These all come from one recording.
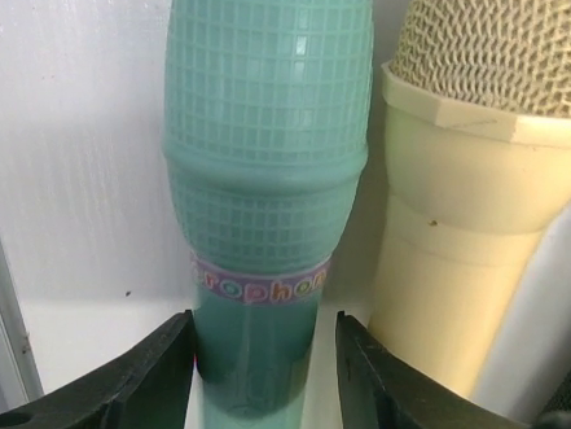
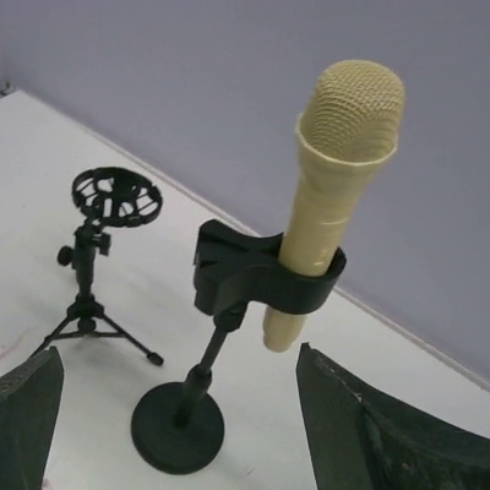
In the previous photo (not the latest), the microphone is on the right.
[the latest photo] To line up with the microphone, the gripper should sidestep right.
